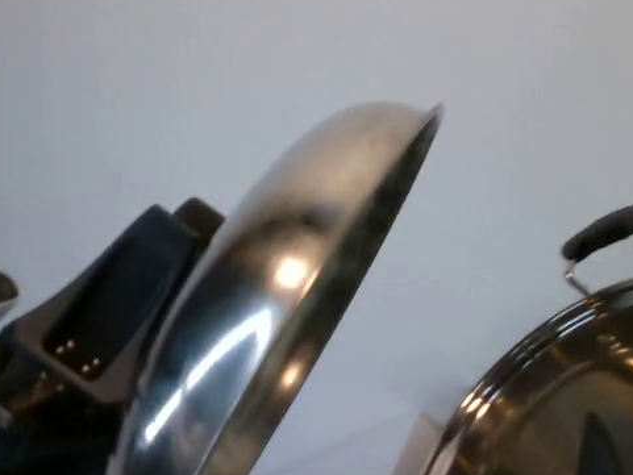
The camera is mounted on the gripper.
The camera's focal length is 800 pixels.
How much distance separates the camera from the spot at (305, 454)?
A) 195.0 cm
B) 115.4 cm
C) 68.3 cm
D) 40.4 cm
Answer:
B
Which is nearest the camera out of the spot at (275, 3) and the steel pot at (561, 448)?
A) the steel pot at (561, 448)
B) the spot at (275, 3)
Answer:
A
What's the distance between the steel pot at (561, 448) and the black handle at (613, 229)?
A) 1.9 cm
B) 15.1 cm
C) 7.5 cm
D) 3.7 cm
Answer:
B
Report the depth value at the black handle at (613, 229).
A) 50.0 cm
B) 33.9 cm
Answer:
A
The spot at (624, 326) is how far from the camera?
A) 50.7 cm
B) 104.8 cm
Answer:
A
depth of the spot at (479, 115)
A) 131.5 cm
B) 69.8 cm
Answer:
B
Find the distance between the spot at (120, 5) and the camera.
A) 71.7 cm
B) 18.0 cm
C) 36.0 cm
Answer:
A
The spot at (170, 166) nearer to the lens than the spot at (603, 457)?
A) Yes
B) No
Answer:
B
